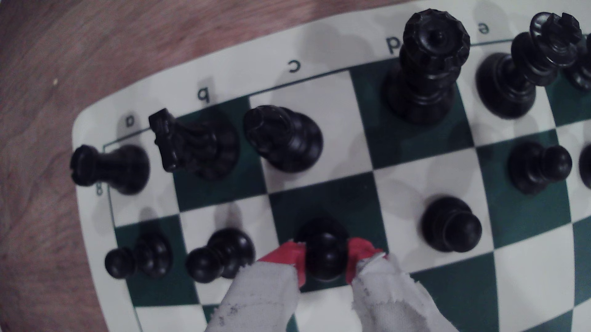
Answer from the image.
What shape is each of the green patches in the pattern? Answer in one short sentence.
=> Each green patch is a square.
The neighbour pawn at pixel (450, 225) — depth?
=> About 9.7cm
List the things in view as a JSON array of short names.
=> ["chessboard", "black chess pieces", "gripper fingers with red tips", "wooden table"]
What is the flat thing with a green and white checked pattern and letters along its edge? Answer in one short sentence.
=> It is a chessboard.
